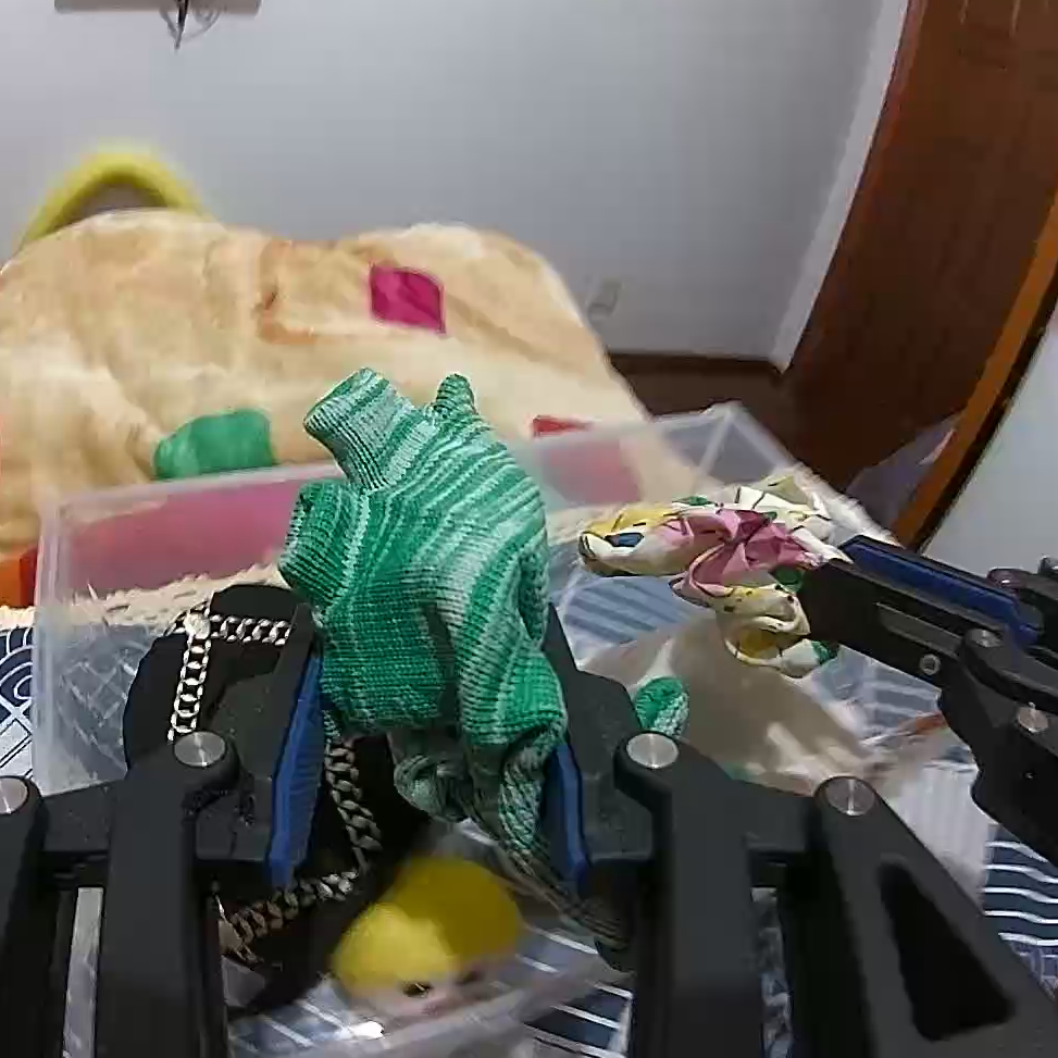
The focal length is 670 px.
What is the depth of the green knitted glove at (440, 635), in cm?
10.3
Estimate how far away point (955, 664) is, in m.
0.097
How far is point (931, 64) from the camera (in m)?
1.373
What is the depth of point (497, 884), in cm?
13.5
